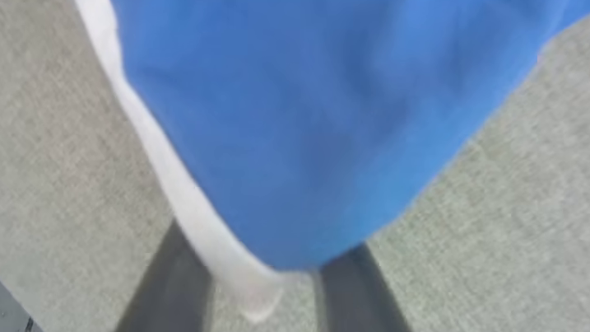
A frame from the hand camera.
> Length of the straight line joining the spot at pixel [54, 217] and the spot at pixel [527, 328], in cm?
14.0cm
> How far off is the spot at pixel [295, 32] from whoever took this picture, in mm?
95mm
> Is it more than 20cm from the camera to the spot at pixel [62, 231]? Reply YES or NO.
NO
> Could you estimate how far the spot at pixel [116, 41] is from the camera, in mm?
92mm
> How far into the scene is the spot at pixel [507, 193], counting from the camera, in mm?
119mm
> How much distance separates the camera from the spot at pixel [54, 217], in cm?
11.7cm
